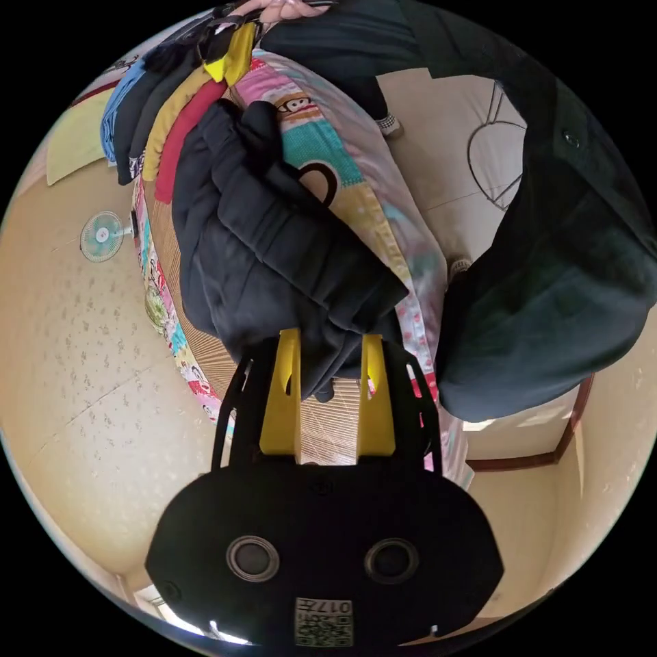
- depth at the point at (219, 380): 72.0 centimetres
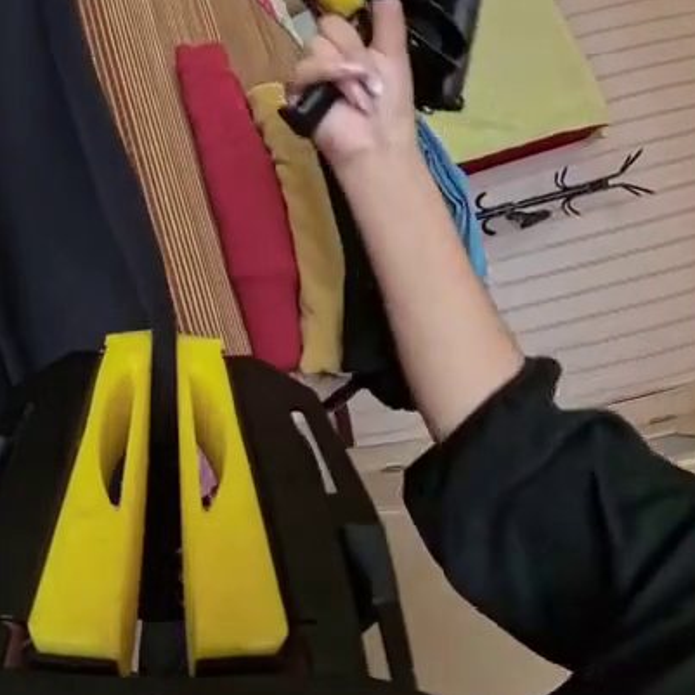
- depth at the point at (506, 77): 231.7 centimetres
